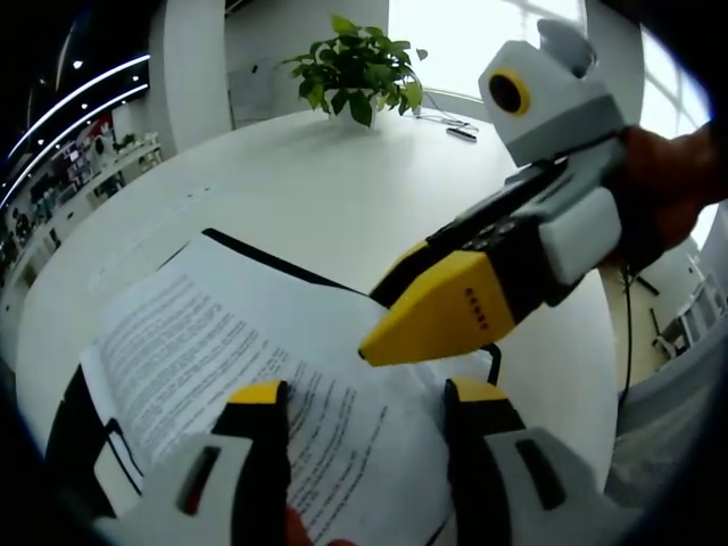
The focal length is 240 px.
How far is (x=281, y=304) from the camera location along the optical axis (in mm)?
160

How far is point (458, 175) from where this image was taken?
1.209 ft

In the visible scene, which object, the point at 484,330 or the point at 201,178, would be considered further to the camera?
the point at 201,178

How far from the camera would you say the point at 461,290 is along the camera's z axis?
0.060 m

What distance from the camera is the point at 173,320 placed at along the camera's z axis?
141 millimetres

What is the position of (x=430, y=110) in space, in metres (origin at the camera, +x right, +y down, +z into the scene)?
(0.400, -1.016, 1.218)

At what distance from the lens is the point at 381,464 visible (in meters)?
0.088

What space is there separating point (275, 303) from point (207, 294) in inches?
2.57

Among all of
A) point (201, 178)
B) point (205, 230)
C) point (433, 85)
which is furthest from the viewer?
point (433, 85)

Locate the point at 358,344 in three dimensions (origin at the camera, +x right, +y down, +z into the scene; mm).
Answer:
(-5, 42, 136)

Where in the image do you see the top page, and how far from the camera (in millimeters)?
[206, 342], 132 millimeters

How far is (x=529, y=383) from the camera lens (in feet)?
0.410

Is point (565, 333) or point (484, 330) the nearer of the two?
point (484, 330)

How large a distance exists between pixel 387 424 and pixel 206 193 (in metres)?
0.401

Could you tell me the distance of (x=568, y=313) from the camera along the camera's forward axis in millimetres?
167

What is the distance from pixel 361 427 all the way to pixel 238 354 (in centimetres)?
8.7

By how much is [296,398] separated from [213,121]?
2967mm

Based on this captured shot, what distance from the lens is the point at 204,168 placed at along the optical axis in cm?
41.6
